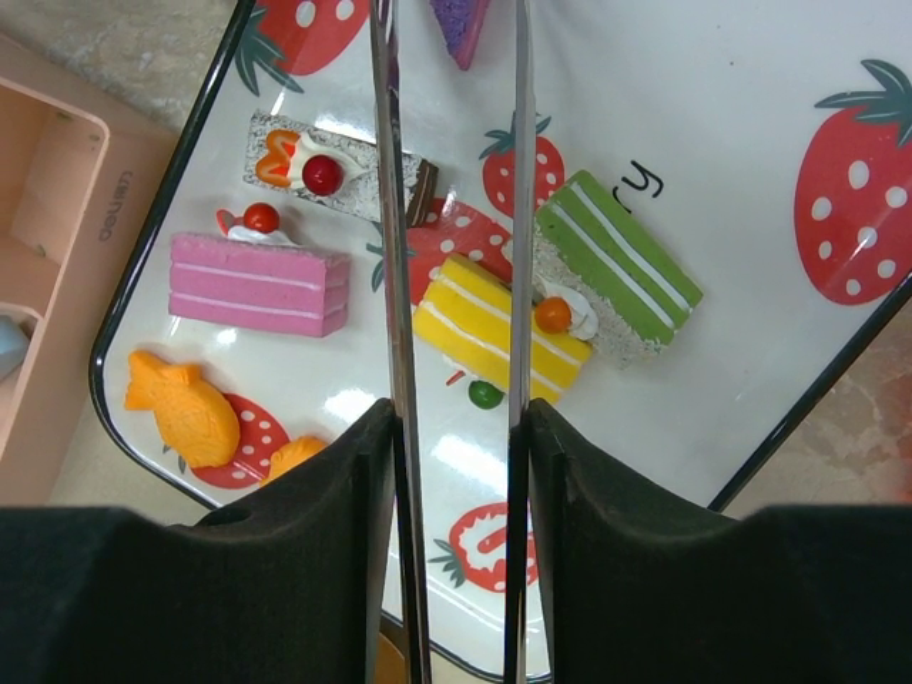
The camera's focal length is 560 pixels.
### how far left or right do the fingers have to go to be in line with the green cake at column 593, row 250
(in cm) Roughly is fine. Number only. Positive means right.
4

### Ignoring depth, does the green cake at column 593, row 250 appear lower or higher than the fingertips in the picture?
Higher.

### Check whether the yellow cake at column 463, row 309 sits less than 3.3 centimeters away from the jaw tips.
No.

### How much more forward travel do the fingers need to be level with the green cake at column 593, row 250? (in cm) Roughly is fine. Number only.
6

